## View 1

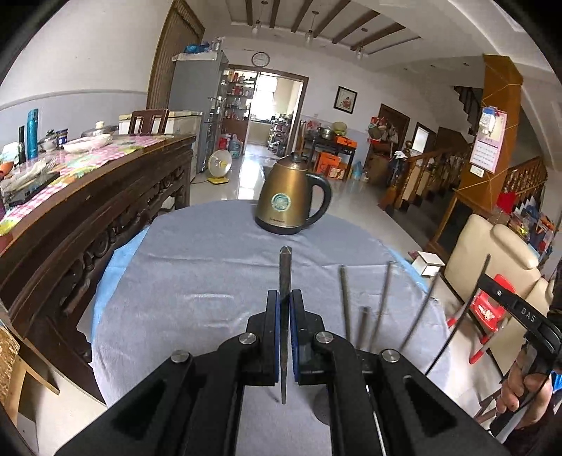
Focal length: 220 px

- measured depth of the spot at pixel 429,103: 373 cm
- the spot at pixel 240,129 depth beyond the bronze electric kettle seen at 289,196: 349 cm
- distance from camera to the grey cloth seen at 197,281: 41 cm
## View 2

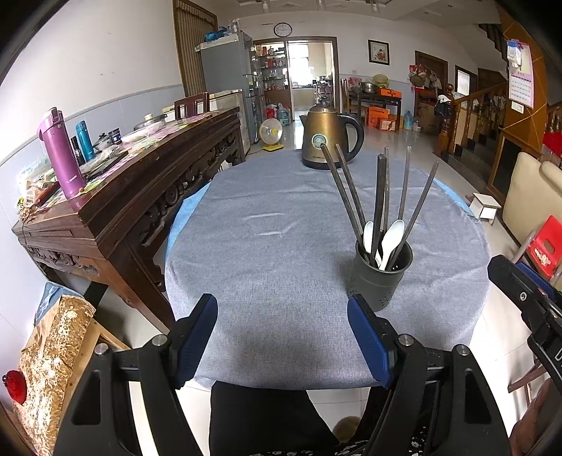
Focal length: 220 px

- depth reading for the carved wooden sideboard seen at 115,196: 32 cm
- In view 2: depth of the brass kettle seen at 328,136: 61 cm
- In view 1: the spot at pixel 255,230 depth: 63 cm
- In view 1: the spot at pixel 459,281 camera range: 147 cm
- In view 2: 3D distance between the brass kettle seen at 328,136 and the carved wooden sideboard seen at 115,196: 61 cm
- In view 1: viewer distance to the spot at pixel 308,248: 60 cm
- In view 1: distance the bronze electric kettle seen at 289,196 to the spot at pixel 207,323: 39 cm
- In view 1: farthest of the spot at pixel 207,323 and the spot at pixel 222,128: The spot at pixel 222,128
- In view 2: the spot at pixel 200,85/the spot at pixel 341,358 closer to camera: The spot at pixel 341,358
